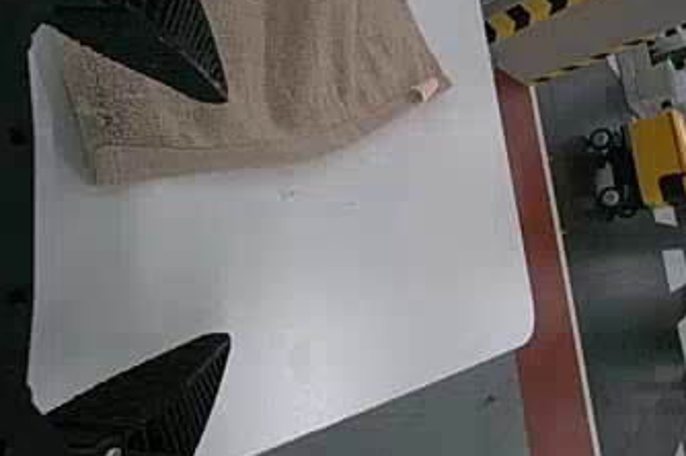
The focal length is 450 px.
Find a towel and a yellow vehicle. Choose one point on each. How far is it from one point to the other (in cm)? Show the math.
Towel: pixel (331, 66), depth ≈ 31.2 cm
Yellow vehicle: pixel (650, 161), depth ≈ 361.3 cm
Difference in the image plane ≈ 205.9 cm
Depth difference = 361.3 - 31.2 = 330.1 cm
Straight-line distance = sqrt(difference in the image plane^2 + depth difference^2) = sqrt(205.9^2 + 330.1^2) = 389.1 cm
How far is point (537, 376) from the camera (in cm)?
230.3
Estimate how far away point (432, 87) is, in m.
0.399
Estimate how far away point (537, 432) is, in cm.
218.2
